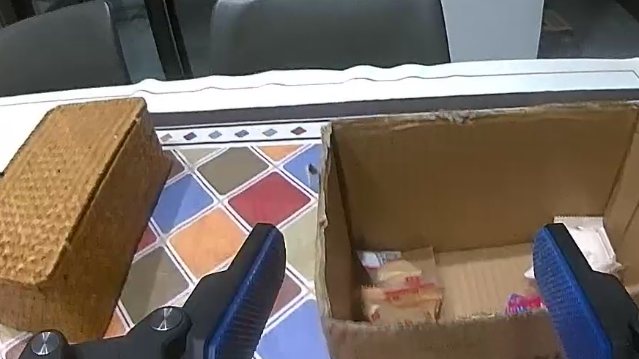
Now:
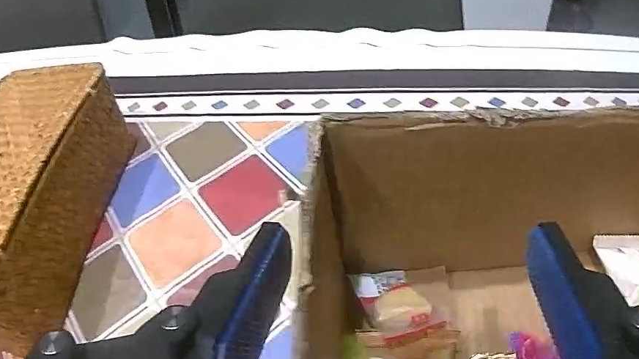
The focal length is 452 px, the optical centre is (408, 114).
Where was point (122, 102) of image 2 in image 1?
[157, 132]
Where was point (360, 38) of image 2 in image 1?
[360, 74]
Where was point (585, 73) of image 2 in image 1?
[556, 92]
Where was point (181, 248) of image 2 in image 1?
[217, 246]
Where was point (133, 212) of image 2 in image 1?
[172, 220]
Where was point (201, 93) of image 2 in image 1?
[224, 124]
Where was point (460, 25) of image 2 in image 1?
[447, 59]
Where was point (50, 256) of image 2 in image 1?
[105, 252]
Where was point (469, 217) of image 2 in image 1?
[446, 200]
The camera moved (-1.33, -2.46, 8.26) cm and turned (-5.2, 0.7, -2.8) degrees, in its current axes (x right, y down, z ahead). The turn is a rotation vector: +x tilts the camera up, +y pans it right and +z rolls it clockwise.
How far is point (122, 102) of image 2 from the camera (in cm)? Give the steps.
In image 1: (157, 132)
Lens distortion: too large to triangulate
Depth ≈ 44.4 cm
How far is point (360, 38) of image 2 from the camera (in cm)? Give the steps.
In image 1: (360, 74)
Lens distortion: small
With the camera's turn undone = (360, 74) rotated by (5.2, -0.7, 2.8) degrees = (357, 30)
Shift in y = 30 - 38 = -8 px, too small to triangulate
Depth ≈ 54.7 cm
